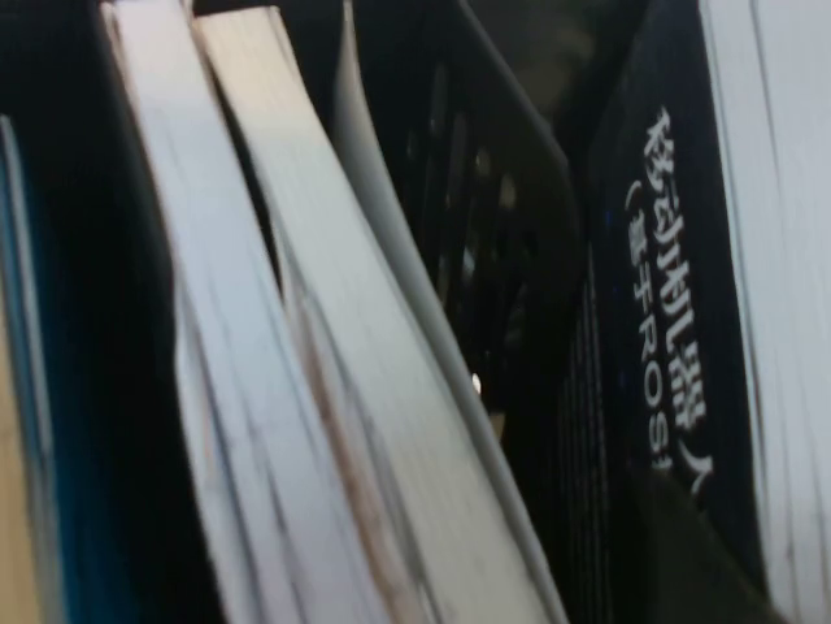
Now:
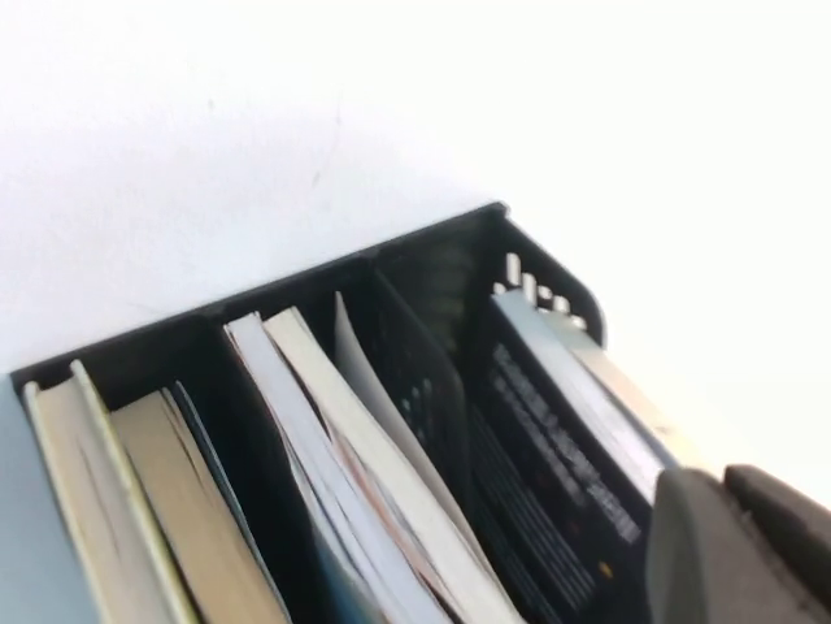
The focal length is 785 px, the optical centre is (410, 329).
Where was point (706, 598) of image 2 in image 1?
on the gripper
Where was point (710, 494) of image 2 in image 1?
on the gripper
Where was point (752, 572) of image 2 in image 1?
on the gripper
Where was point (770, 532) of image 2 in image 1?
on the gripper
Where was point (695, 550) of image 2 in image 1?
on the gripper
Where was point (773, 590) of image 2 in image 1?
on the gripper
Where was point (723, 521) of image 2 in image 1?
on the gripper
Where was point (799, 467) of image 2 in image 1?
out of view
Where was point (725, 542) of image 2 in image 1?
on the gripper
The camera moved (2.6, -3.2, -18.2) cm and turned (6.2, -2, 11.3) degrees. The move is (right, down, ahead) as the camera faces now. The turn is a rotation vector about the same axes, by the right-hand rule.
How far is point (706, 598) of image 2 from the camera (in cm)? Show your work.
In image 1: it moves with the camera, so can't triangulate
Depth by eye ~ 8.0 cm
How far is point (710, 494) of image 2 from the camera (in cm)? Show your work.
In image 1: it moves with the camera, so can't triangulate
Depth by eye ~ 10.0 cm
